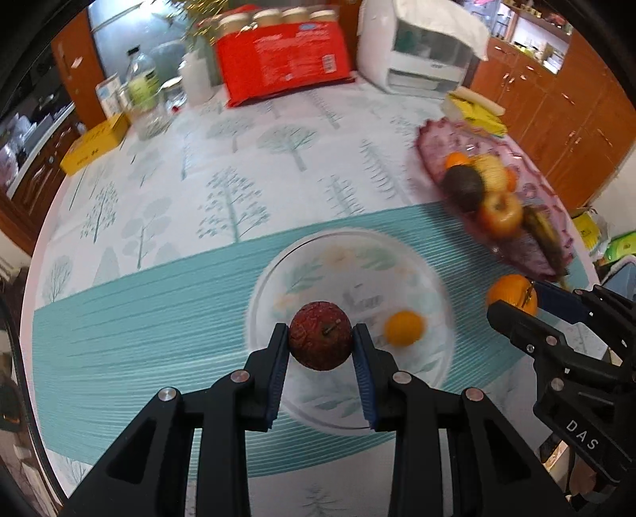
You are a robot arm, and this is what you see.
am i right that pixel [117, 251] is further from camera than pixel [282, 79]
Return a boolean.
False
From where this photo was taken, how far away is pixel [310, 472]? I need it in cm. Leave out the unit.
15.6
Need depth of pixel [180, 341] from the camera. I need it in cm. Leave out the unit.
20.0
For this image, determine the depth of pixel [345, 286]. I need it in cm. Leave out the unit.
23.3
How far is pixel [231, 356] from me, looking through this camera? I need it in cm. Leave out the unit.
19.9
Depth reading at pixel [381, 321]? I need it in cm. Leave out the unit.
21.9
